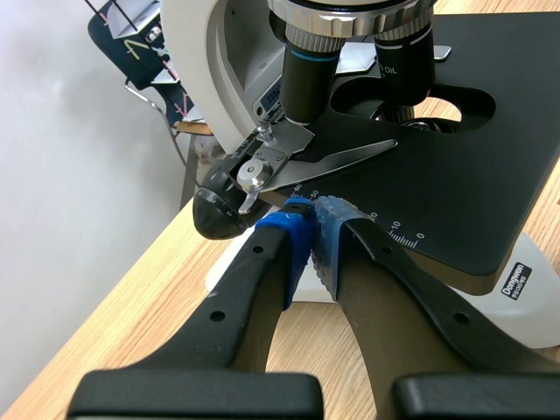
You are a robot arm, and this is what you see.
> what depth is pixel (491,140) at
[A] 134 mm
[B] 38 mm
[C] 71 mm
[A] 134 mm
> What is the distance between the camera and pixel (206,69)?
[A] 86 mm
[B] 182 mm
[B] 182 mm
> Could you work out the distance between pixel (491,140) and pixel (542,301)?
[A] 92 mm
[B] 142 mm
[B] 142 mm
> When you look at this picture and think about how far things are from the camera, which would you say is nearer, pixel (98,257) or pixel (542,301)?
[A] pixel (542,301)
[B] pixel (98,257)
[A] pixel (542,301)
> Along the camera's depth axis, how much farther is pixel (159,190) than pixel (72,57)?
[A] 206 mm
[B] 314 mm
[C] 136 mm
[B] 314 mm
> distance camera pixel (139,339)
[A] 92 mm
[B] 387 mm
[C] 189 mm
[B] 387 mm
